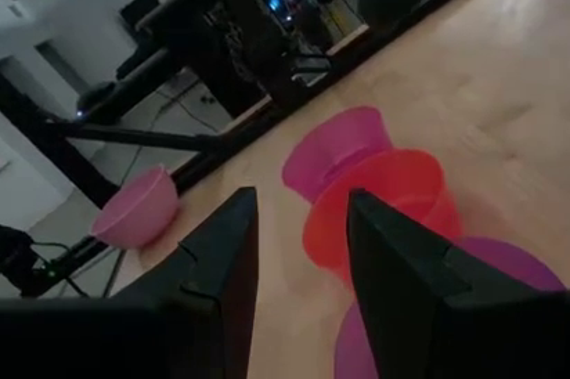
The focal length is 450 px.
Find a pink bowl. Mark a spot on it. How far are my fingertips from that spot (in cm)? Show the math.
Where the fingertips would meet: at (300, 207), depth: about 10.9 cm
Pink bowl: at (139, 212), depth: about 64.7 cm
Forward = object depth - fingertip depth = 64.7 - 10.9 = 53.8 cm
Right of the fingertips: about -18.2 cm
Down from the fingertips: about 9.9 cm
Total distance = sqrt(forward^2 + right^2 + down^2) = sqrt(53.8^2 + (-18.2)^2 + 9.9^2) = 57.7 cm
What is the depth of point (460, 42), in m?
0.556
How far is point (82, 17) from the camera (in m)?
4.818
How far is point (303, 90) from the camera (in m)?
0.733
